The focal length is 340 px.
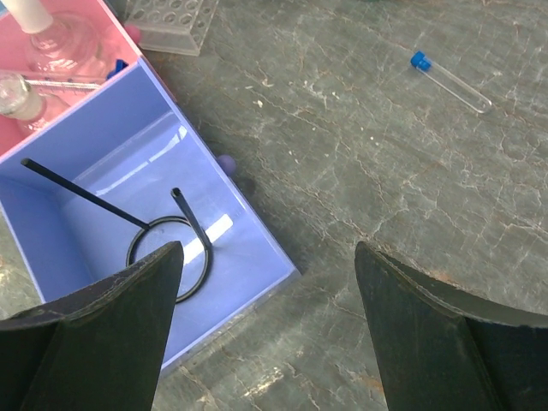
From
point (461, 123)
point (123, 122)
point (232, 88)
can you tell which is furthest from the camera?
point (232, 88)

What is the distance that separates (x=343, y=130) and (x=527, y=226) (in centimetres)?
17.4

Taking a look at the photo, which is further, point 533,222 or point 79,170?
point 79,170

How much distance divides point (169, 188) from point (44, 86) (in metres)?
0.154

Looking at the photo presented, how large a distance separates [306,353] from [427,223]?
0.490 feet

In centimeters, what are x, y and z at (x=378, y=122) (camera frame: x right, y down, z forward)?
(10.1, -7.9, 31.6)

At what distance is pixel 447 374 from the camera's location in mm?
74

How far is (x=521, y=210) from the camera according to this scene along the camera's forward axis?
0.276m

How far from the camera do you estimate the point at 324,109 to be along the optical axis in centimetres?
32.9

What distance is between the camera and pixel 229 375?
279 mm

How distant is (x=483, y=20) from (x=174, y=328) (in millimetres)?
414

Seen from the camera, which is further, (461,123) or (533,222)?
(461,123)

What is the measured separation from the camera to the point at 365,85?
32.8 cm

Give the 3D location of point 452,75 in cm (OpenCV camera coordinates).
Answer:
(17.1, -12.4, 31.5)

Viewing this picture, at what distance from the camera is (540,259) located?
265 mm

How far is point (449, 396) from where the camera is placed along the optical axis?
74mm

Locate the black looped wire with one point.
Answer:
(208, 260)

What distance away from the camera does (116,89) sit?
0.294 metres
